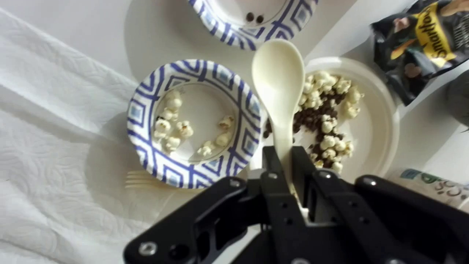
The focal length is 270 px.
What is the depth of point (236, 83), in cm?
29.3
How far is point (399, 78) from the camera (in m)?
0.347
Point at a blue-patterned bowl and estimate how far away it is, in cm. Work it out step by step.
Location: (217, 95)
Opposite edges: (127, 123), (260, 123)
Span in the image = 260 - 127 = 133 px
Actual span: about 14.7 cm
Depth = focal length * actual span / span in the image = 270 * 14.7 / 133 = 29.8 cm
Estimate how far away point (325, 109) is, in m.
0.354
